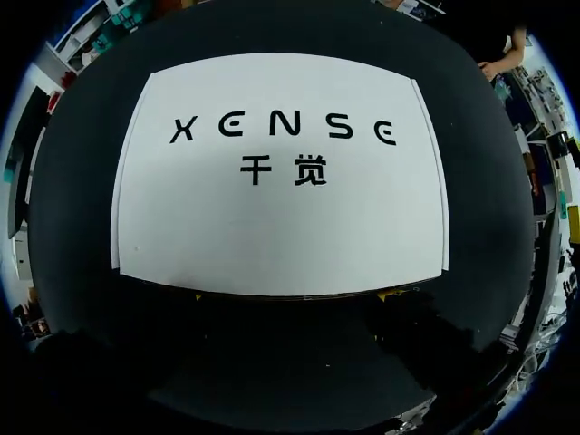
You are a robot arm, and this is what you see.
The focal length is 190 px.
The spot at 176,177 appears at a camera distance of 7.5 cm.
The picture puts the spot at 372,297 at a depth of 8.1 cm.
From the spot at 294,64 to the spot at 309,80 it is 1.6 cm.
